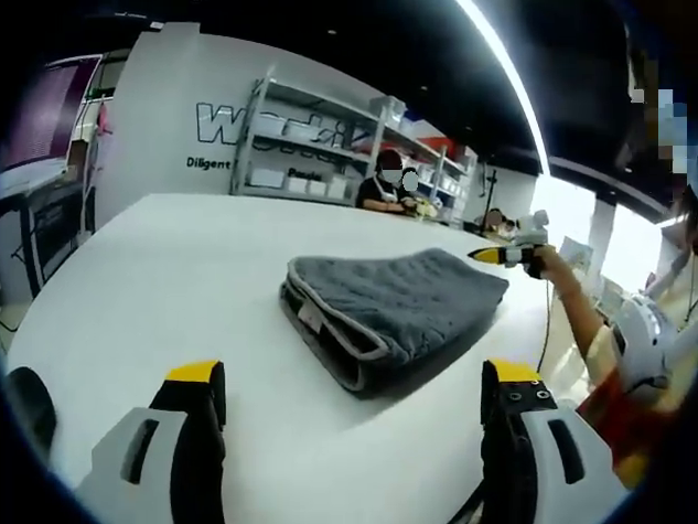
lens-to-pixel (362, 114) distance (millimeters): 2412
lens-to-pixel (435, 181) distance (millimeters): 3564
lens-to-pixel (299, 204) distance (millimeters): 1070
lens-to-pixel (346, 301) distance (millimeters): 189
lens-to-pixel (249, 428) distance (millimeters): 102
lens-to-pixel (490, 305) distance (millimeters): 274
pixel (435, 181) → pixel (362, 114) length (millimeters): 1773
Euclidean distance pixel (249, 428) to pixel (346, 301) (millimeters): 122
